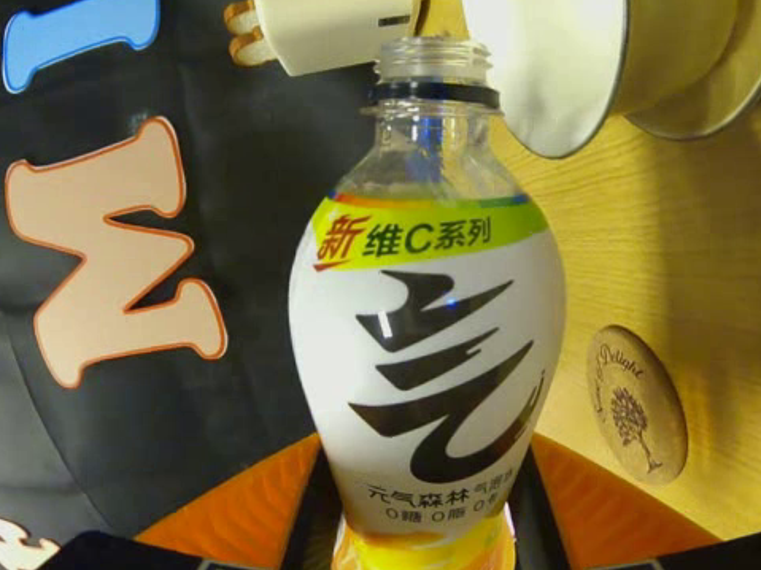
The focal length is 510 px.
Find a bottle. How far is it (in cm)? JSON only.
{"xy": [426, 278], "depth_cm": 8.4}
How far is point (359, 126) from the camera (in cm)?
68.6
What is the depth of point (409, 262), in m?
0.085
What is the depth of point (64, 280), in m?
0.611
